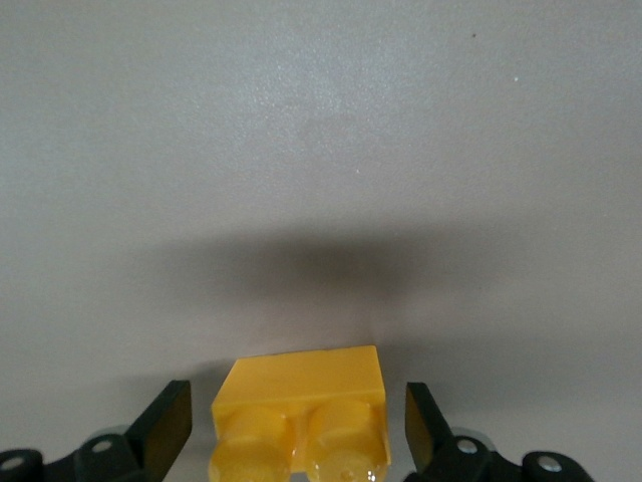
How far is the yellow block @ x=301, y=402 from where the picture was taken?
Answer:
The estimated depth of the yellow block @ x=301, y=402 from the camera is 13.4 cm.
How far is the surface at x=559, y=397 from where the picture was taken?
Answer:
The estimated depth of the surface at x=559, y=397 from the camera is 17.4 cm.
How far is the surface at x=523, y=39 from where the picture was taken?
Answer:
The estimated depth of the surface at x=523, y=39 from the camera is 14.8 cm.
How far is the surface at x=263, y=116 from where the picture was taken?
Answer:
The estimated depth of the surface at x=263, y=116 from the camera is 15.5 cm.
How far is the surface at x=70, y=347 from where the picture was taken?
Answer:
The estimated depth of the surface at x=70, y=347 from the camera is 17.4 cm.
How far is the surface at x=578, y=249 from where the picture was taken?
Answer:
The estimated depth of the surface at x=578, y=249 from the camera is 16.2 cm.
